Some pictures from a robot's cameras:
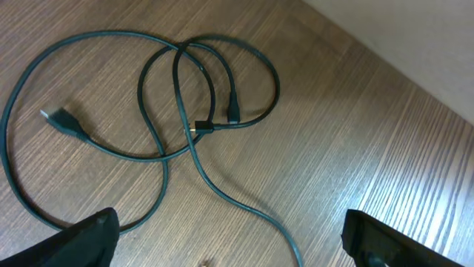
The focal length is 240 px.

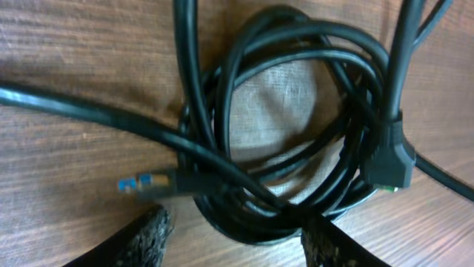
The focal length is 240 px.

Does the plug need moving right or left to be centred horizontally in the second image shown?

left

